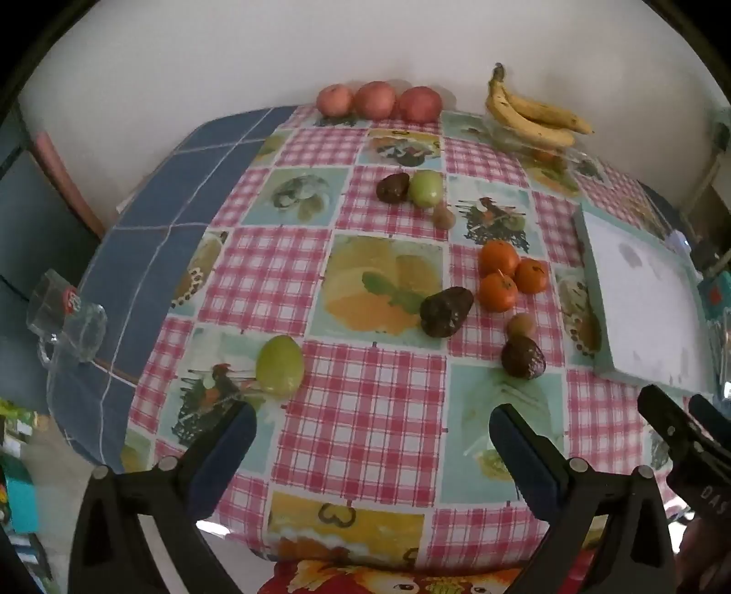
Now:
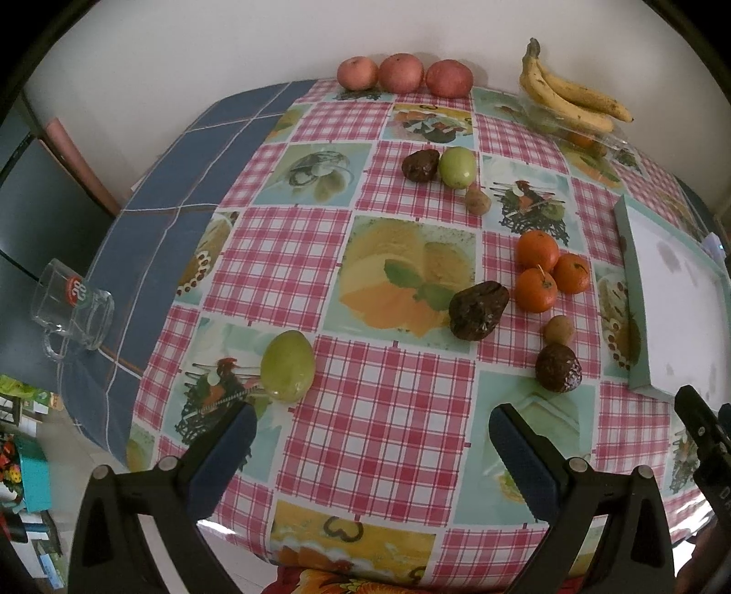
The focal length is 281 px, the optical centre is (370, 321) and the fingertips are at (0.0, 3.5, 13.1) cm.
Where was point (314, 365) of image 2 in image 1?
[303, 366]
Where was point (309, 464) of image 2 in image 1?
[302, 455]
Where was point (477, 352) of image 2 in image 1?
[447, 348]
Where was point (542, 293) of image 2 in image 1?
[503, 294]
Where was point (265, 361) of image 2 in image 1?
[260, 363]
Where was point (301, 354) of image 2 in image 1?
[292, 355]
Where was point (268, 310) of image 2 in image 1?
[259, 319]
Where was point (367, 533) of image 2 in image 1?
[360, 517]
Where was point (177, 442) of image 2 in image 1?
[173, 444]
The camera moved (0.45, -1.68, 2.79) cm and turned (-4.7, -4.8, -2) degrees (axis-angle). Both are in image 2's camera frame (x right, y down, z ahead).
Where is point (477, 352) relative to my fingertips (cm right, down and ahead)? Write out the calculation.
In image 1: (447, 348)
Lens distortion: small
With the camera's turn undone = (447, 348) rotated by (4.7, 4.8, 2) degrees = (472, 328)
Parallax in y = 328 - 352 = -24 px
Pixels from centre = 328 - 321 = 7 px
Depth = (focal length * move down - pixels from centre * move ahead) / parallax = (281 * (-1.68) - 7 * 2.79) / (-24) = (-472.08 - 19.53) / (-24) = -491.61 / (-24) = 20.5 cm
Right of the camera ~ 8.3 cm
Down from the camera ~ 2.4 cm
Offset = (right, down, depth) - fingertips = (8.3, 2.4, 20.5) - (0.0, 3.5, 13.1) = (8.3, -1.1, 7.4) cm
Between the fingers? no
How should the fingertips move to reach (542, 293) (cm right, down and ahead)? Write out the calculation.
In image 1: (503, 294)
Lens distortion: too large to triangulate
Depth ~ 18.5 cm
Right of the camera ~ 13.2 cm
Down from the camera ~ -2.1 cm
Offset = (right, down, depth) - fingertips = (13.2, -2.1, 18.5) - (0.0, 3.5, 13.1) = (13.2, -5.6, 5.4) cm
Between the fingers? no
